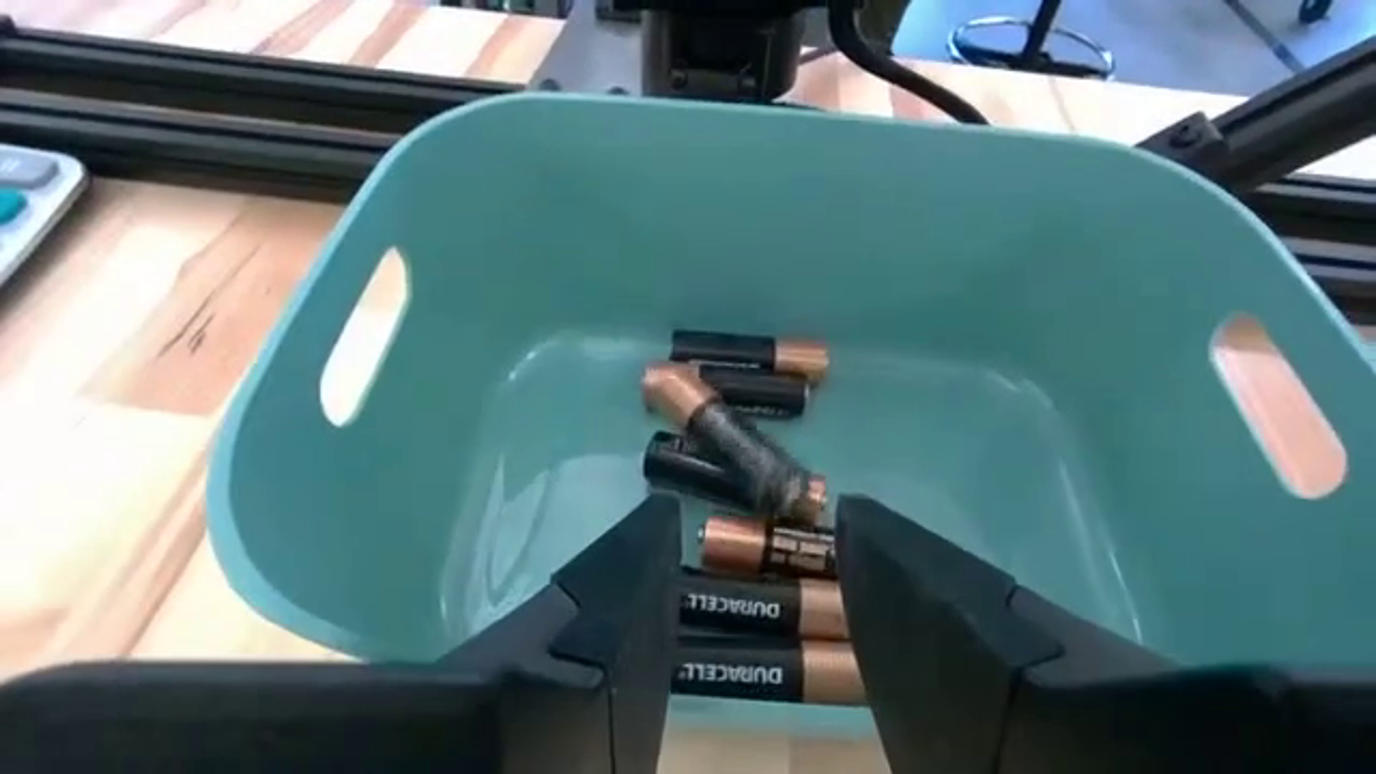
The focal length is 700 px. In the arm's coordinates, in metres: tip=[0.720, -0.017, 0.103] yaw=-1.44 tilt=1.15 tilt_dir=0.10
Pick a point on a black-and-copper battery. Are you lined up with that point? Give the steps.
Black-and-copper battery: pixel (805, 674)
Going straight down, the gripper lands at: (729, 680)
Error right in the image ≈ 0.017 m
Error up in the image ≈ 0.002 m
Image right, in the arm's axes = (cos(yaw), sin(yaw)) = (cos(-1.44), sin(-1.44)) = (0.130, -0.991)
Image up, in the arm's axes = (-sin(yaw), cos(yaw)) = (0.991, 0.130)
Move = error right × image right + error up × image up = 0.017 × (0.130, -0.991) + 0.002 × (0.991, 0.130) = (0.004, -0.017) m
New position = tip + move = (0.720, -0.017) + (0.004, -0.017) = (0.724, -0.034) m
Distance to move = √(0.004² + (-0.017)²) = 0.017 m
Lined up (within 0.02 m)? 0.017 < 0.02, so yes
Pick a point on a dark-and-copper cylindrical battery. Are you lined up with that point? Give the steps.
Dark-and-copper cylindrical battery: pixel (738, 351)
Going straight down, the gripper lands at: (729, 680)
Error right in the image ≈ 0.006 m
Error up in the image ≈ 0.101 m
Image right, in the arm's axes = (cos(yaw), sin(yaw)) = (cos(-1.44), sin(-1.44)) = (0.130, -0.991)
Image up, in the arm's axes = (-sin(yaw), cos(yaw)) = (0.991, 0.130)
Move = error right × image right + error up × image up = 0.006 × (0.130, -0.991) + 0.101 × (0.991, 0.130) = (0.101, 0.007) m
New position = tip + move = (0.720, -0.017) + (0.101, 0.007) = (0.821, -0.010) m
Distance to move = √(0.101² + 0.007²) = 0.101 m
Lined up (within 0.02 m)? 0.101 ≥ 0.02, so no
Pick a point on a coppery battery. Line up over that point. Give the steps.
Coppery battery: pixel (785, 495)
Going straight down, the gripper lands at: (729, 680)
Error right in the image ≈ 0.016 m
Error up in the image ≈ 0.044 m
Image right, in the arm's axes = (cos(yaw), sin(yaw)) = (cos(-1.44), sin(-1.44)) = (0.130, -0.991)
Image up, in the arm's axes = (-sin(yaw), cos(yaw)) = (0.991, 0.130)
Move = error right × image right + error up × image up = 0.016 × (0.130, -0.991) + 0.044 × (0.991, 0.130) = (0.046, -0.010) m
New position = tip + move = (0.720, -0.017) + (0.046, -0.010) = (0.766, -0.027) m
Distance to move = √(0.046² + (-0.010)²) = 0.047 m
Lined up already (within 0.02 m)? 0.047 ≥ 0.02, so no
